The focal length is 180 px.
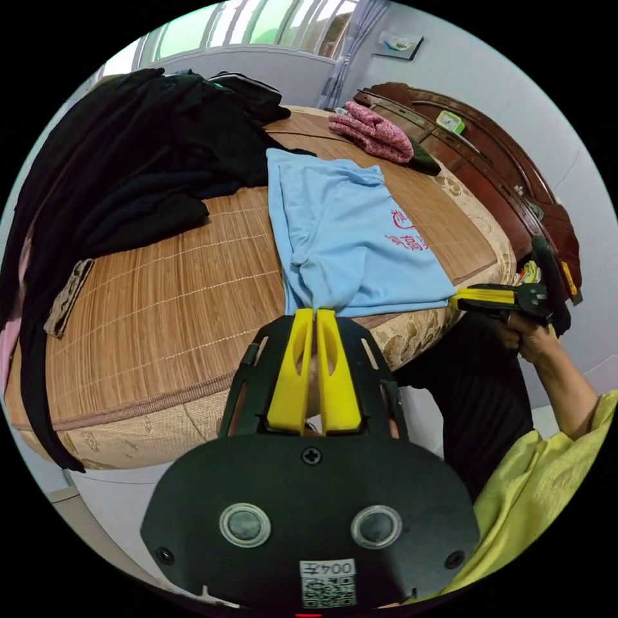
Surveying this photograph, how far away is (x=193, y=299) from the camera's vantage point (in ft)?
0.63

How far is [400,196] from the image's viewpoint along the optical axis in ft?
1.47

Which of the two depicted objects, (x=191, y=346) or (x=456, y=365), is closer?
(x=191, y=346)

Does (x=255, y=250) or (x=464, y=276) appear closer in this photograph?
(x=255, y=250)

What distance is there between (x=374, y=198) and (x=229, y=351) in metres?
0.39

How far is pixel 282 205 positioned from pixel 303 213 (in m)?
0.04

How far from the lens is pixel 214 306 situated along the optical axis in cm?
19.5

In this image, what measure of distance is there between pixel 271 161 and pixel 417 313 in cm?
41.5

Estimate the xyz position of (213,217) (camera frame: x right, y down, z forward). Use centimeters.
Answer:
(-16.1, -16.1, 24.9)

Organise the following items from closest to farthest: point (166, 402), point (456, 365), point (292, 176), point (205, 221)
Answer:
point (166, 402), point (205, 221), point (292, 176), point (456, 365)

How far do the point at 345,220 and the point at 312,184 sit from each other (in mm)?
97

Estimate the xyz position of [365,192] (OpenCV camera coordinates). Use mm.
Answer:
(119, -268, 333)

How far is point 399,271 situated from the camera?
10.80 inches

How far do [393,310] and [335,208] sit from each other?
19.7cm

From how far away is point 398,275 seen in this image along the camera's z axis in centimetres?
27.1

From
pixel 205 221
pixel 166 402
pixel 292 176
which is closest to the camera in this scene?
pixel 166 402

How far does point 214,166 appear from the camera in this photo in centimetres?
24.2

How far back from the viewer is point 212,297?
0.20m

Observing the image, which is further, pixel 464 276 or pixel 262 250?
pixel 464 276

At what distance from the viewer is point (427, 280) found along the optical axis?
0.28m

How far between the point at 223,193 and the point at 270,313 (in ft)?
0.85

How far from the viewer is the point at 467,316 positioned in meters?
0.35

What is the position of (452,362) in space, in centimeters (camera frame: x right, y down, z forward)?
(34.6, 11.6, 35.5)
